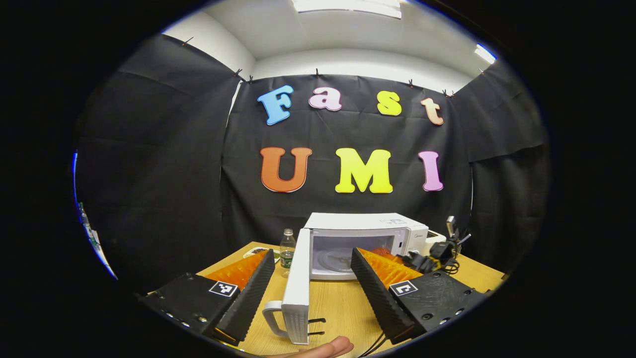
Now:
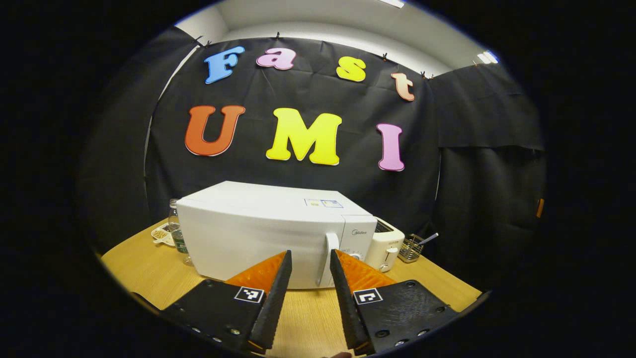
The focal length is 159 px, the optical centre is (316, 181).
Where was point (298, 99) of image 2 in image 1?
[353, 138]
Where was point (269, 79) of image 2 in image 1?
[325, 121]
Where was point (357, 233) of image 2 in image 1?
[417, 236]
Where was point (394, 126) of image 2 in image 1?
[432, 152]
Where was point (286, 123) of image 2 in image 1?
[348, 161]
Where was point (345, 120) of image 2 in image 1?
[393, 153]
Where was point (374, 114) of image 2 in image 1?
[415, 143]
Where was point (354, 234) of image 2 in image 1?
[415, 237]
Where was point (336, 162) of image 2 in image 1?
[390, 190]
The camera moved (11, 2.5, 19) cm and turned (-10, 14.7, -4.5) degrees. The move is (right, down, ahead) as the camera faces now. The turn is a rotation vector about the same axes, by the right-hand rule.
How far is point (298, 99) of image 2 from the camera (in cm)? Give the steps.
In image 1: (353, 138)
Lens distortion: too large to triangulate
Depth by eye ~ 69.2 cm
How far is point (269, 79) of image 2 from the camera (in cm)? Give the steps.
In image 1: (325, 121)
Lens distortion: too large to triangulate
Depth by eye ~ 64.3 cm
